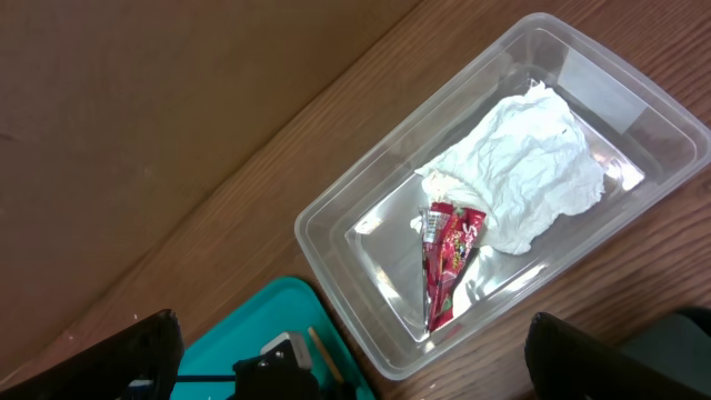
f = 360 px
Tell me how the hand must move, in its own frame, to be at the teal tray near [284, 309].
left 9.2cm, down 26.3cm, forward 30.3cm
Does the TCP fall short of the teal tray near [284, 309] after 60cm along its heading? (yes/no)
no
